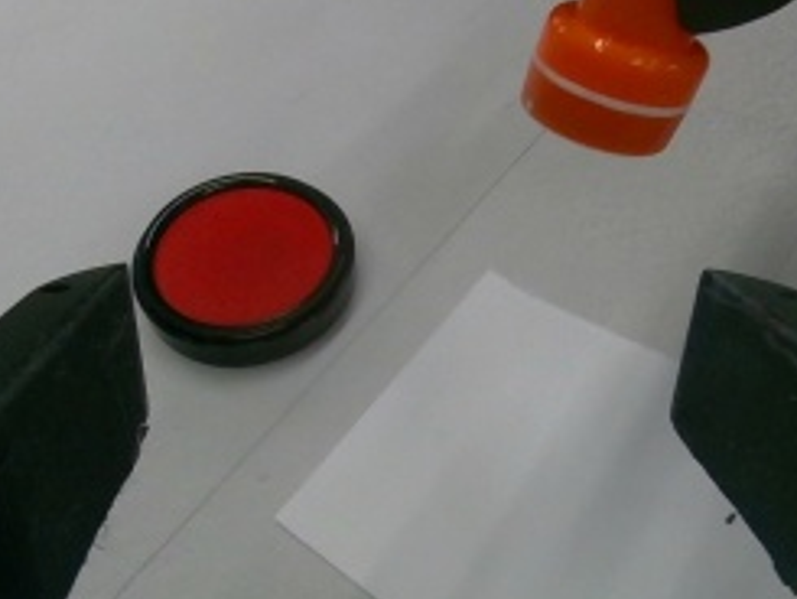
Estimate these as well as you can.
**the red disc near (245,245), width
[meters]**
~0.055m

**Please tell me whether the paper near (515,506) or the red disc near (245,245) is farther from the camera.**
the red disc

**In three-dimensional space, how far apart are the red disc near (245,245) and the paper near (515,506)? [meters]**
~0.113m

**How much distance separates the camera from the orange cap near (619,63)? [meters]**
~0.102m

